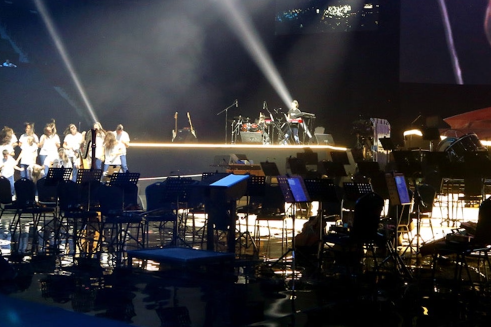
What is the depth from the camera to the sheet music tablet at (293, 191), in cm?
721.1
